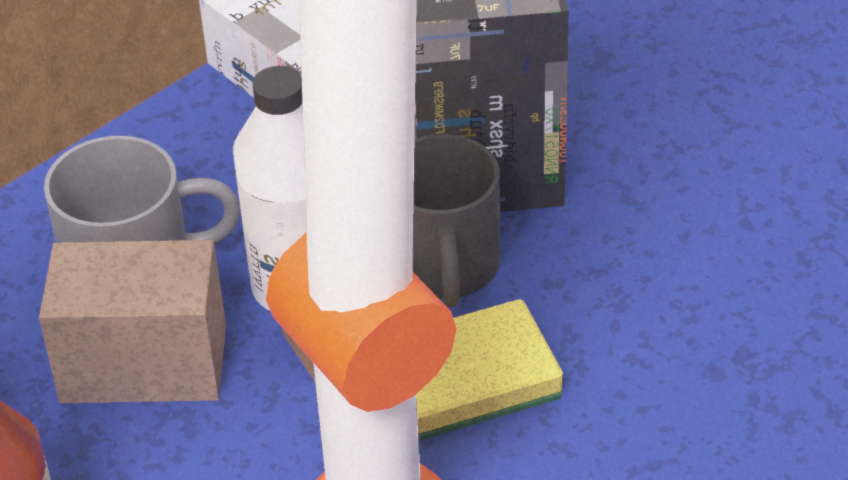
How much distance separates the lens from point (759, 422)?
1.25m

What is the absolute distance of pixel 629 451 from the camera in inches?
48.69

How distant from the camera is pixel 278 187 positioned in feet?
4.08

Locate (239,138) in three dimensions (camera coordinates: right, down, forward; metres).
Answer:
(-0.112, -0.062, 1.256)

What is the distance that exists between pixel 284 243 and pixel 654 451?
26.0 cm

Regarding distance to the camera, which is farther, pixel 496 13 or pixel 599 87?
pixel 599 87

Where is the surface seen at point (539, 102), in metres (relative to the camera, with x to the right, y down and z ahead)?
(0.074, -0.088, 1.319)

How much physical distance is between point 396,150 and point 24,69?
949 millimetres

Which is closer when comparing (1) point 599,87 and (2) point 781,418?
(2) point 781,418

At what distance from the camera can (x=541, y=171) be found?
136.2cm

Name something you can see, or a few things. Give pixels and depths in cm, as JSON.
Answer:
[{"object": "box", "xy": [498, 88], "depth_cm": 130.7}, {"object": "mug", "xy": [458, 234], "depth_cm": 129.0}]

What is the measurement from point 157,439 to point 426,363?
0.27 m

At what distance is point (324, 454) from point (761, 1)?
23.33 inches

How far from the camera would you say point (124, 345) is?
4.066ft

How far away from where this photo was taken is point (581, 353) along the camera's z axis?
129.3cm

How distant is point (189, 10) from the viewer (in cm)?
194.6

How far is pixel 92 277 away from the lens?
124.4cm

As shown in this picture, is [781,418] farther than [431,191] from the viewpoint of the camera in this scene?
No
